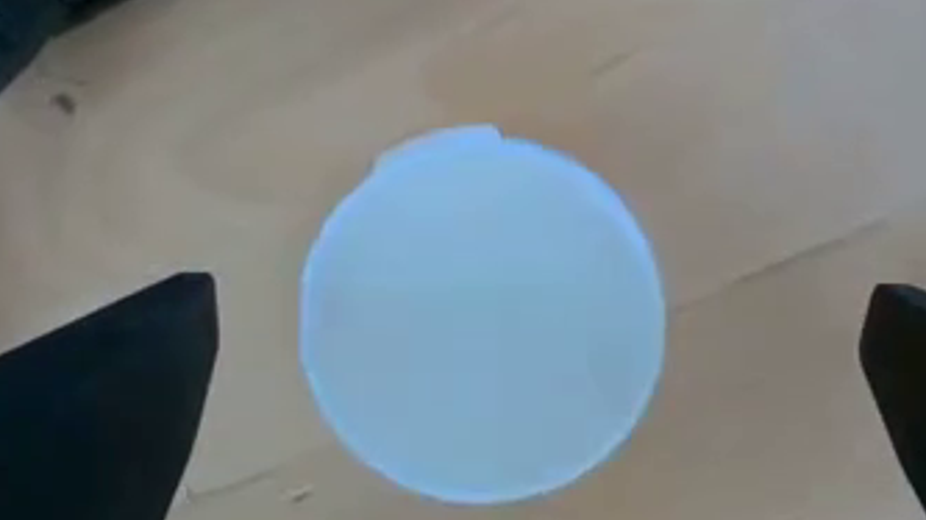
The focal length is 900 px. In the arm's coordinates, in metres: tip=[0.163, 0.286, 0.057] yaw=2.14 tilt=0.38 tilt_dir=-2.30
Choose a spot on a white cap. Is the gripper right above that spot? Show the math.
White cap: pixel (482, 298)
Where the gripper would land: (544, 326)
Offset right in the image ~ -0.007 m
Offset up in the image ~ 0.003 m
Image right, in the arm's axes = (cos(yaw), sin(yaw)) = (cos(2.14), sin(2.14)) = (-0.539, 0.842)
Image up, in the arm's axes = (-sin(yaw), cos(yaw)) = (-0.842, -0.539)
Move = offset right * image right + offset up * image up = -0.007 * (-0.539, 0.842) + 0.003 * (-0.842, -0.539) = (0.001, -0.008) m
New position = tip + move = (0.163, 0.286) + (0.001, -0.008) = (0.164, 0.278) m
Length of the move = sqrt(0.001**2 + (-0.008)**2) = 0.008 m
Lined up (within 0.02 m)? 0.008 < 0.02, so yes
